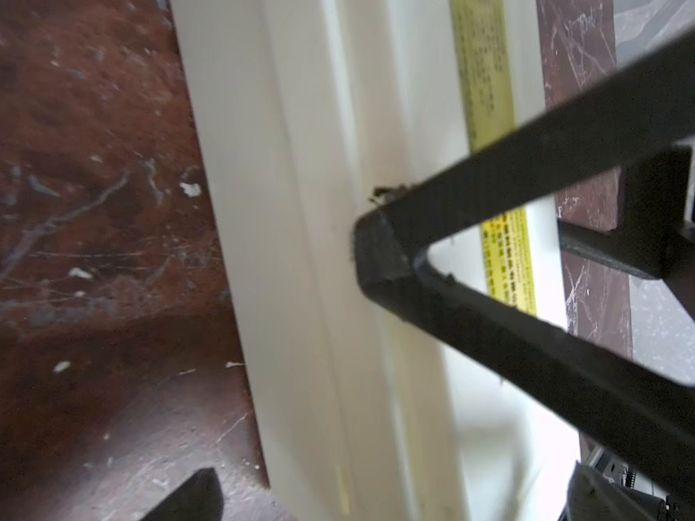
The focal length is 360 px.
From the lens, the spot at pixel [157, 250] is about 0.133 m away.
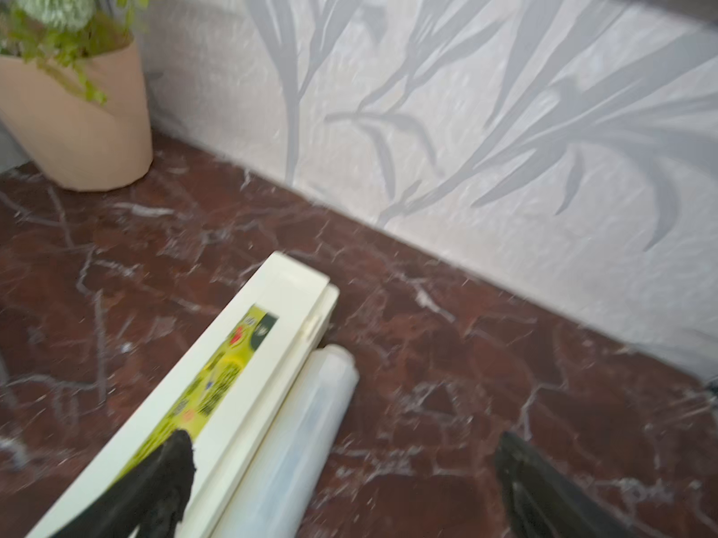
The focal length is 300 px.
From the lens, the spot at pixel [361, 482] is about 0.304 m away.
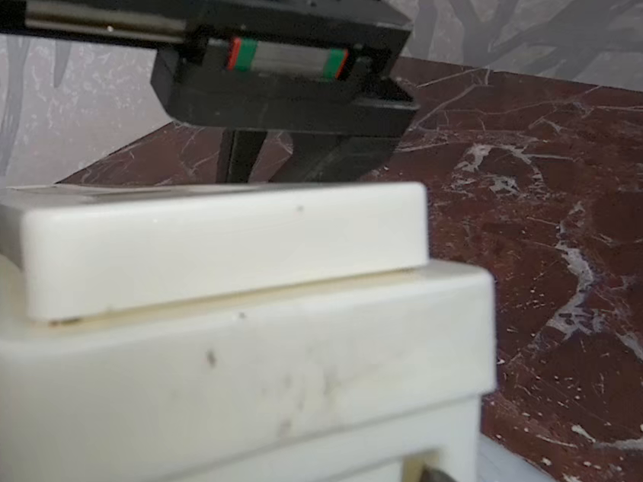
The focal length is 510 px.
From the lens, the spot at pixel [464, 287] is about 0.096 m away.
